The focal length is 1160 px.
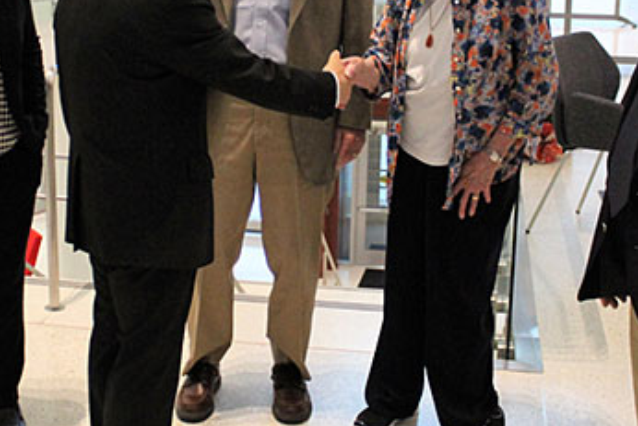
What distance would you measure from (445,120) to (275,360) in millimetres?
1007

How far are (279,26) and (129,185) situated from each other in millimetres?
920

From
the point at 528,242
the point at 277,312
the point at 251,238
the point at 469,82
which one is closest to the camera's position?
the point at 469,82

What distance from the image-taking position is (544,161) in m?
3.09

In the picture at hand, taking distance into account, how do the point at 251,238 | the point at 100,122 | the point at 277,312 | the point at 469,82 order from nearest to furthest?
the point at 100,122
the point at 469,82
the point at 277,312
the point at 251,238

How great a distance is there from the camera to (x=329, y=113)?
104 inches

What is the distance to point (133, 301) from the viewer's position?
2552 mm

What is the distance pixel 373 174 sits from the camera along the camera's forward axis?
17.9 feet

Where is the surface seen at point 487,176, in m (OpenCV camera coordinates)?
(0.42, -0.09, 2.93)

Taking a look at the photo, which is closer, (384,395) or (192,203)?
(192,203)

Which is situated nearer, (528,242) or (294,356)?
(294,356)

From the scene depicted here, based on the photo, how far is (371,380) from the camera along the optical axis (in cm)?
338

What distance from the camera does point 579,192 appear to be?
6386 millimetres

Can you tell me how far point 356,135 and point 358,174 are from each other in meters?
2.38

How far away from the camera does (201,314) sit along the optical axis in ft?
11.4

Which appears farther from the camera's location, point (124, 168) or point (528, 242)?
point (528, 242)

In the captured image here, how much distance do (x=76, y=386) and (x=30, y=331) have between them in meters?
0.50

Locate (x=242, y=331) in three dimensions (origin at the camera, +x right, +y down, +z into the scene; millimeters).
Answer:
(-272, 415, 4113)

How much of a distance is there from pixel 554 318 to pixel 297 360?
1225mm

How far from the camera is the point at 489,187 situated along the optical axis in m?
2.99

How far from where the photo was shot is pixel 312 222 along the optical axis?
3.38 meters

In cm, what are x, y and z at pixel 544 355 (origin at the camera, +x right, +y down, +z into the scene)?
(75, 47, 396)

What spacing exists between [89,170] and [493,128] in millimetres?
1036
